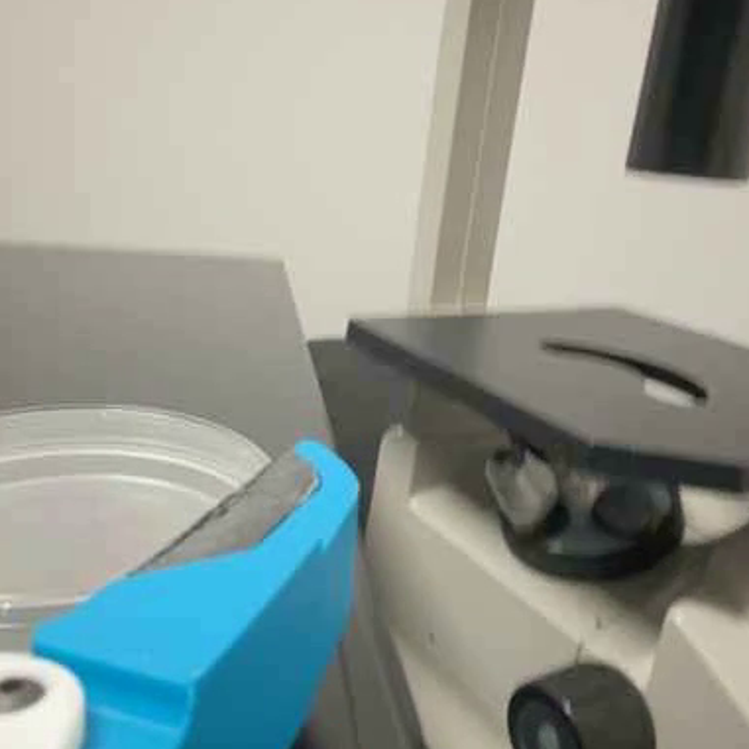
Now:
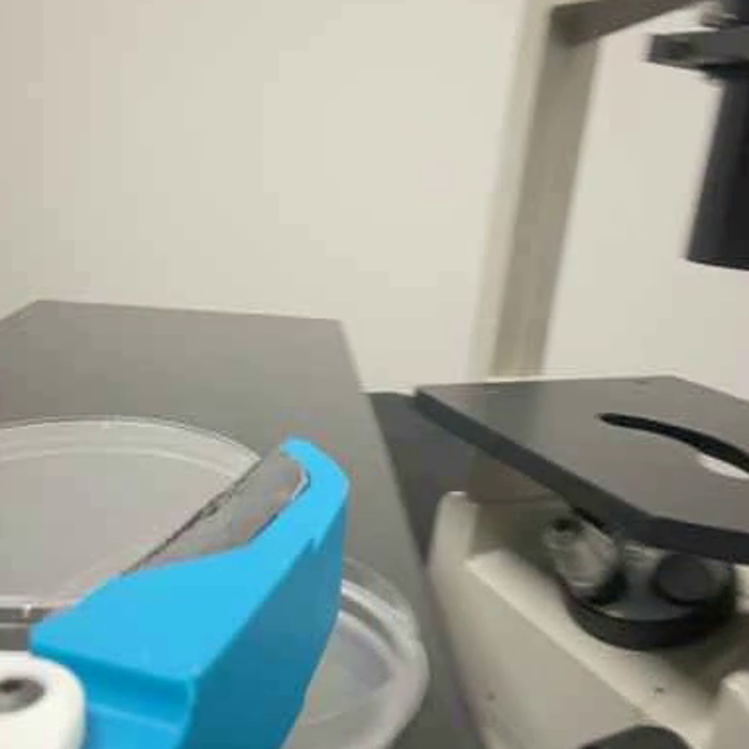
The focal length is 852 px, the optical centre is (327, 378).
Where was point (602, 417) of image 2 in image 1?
[548, 348]
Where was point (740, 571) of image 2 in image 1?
[683, 501]
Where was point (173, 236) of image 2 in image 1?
[106, 175]
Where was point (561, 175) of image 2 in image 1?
[503, 94]
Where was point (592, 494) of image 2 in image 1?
[540, 426]
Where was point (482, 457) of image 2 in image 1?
[422, 392]
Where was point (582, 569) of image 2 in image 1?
[523, 503]
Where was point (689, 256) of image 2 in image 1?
[632, 165]
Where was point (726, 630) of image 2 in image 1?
[669, 561]
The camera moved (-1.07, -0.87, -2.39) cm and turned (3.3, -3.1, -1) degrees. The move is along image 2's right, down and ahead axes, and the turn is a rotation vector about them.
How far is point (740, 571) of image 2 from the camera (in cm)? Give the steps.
In image 1: (683, 501)
Lens distortion: small
With the camera's turn undone = (683, 501) rotated by (-3.3, 3.1, 1) degrees = (740, 562)
Shift in y = 562 - 571 = -9 px, too small to triangulate
Depth ≈ 38.9 cm
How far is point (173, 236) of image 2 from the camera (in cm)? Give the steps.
In image 1: (106, 175)
Lens distortion: small
With the camera's turn undone = (106, 175) rotated by (-3.3, 3.1, 1) degrees = (160, 225)
Shift in x = 160 - 173 = -13 px
Pixels from centre = 160 - 327 = -167 px
Depth = (focal length × move right - pixels from centre × move ahead) / shift = (852 × (-1.07) - (-167) × (-2.39)) / (-13) = (-911.64 - 399.13) / (-13) = -1310.77 / (-13) = 100.8 cm
